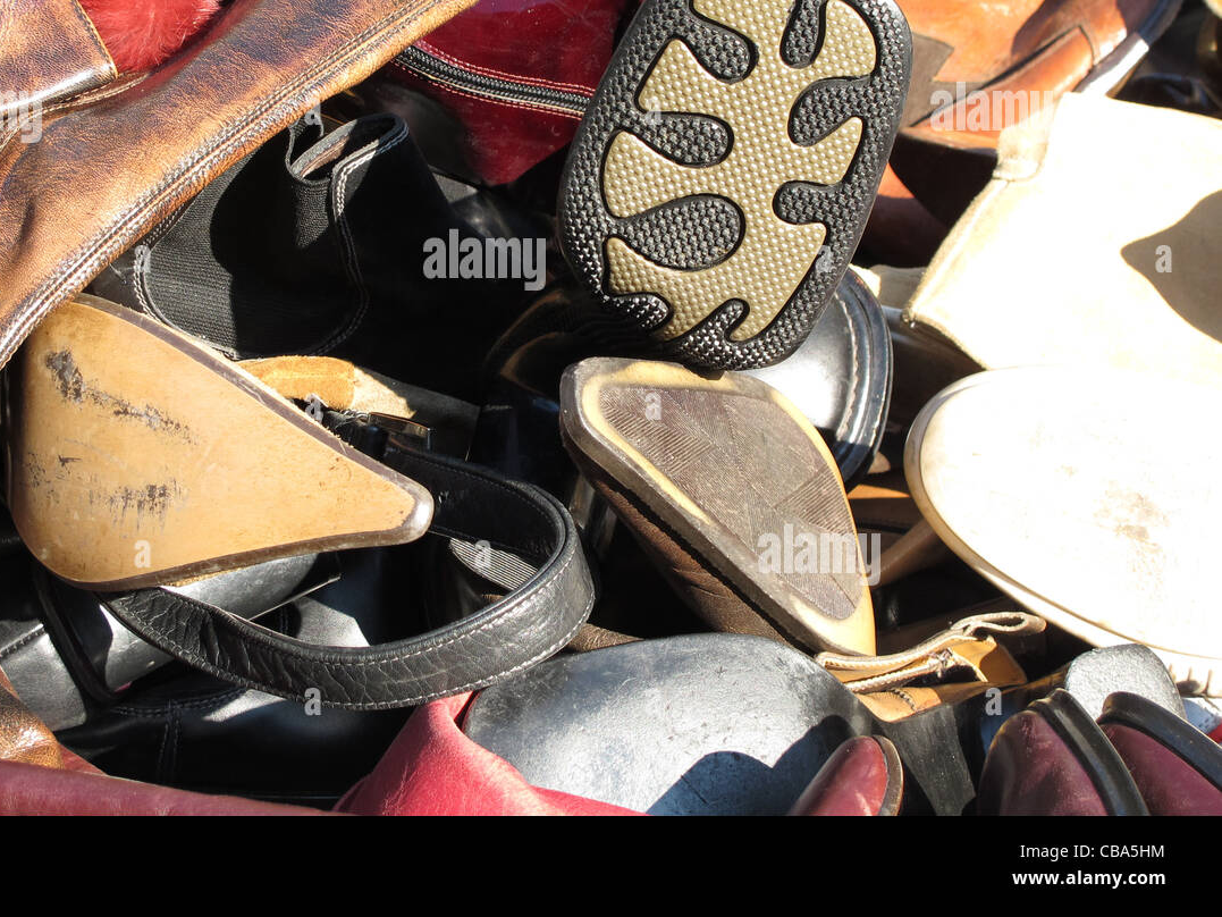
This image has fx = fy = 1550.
Q: From the camera, how far is the brown leather boot at (1046,17)?
(a) 49 cm
(b) 115 cm
(c) 75 cm
(d) 175 cm
A: c
Q: Could you estimate how far the tan leather sole at (178,460) is from the camera?
(a) 84 cm
(b) 48 cm
A: b
Q: is the camera less than 100 cm away from the black leather strap at (416,656)
(a) Yes
(b) No
A: a
Q: distance from camera to the point at (337,204)?
(a) 55 cm
(b) 26 cm
(c) 12 cm
A: a
Q: Estimate the camera's range to the point at (757,715).
(a) 133 cm
(b) 221 cm
(c) 80 cm
(d) 49 cm
A: d
